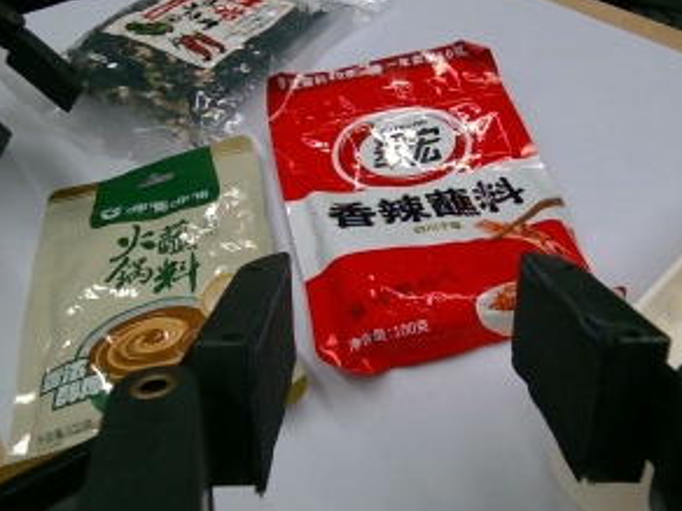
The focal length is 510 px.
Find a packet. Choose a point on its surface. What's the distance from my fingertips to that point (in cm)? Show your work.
Where the fingertips would meet: pixel (401, 284), depth ≈ 11.2 cm
Packet: pixel (421, 199), depth ≈ 29.0 cm
Forward = object depth − fingertip depth = 29.0 − 11.2 = 17.8 cm
Right of the fingertips ≈ 2.6 cm
Down from the fingertips ≈ -3.8 cm
Straight-line distance = √(forward² + right² + down²) = √(17.8² + 2.6² + (-3.8)²) = 18.4 cm
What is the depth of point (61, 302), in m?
0.256
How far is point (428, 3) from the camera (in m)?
0.459
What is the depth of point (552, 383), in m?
0.084
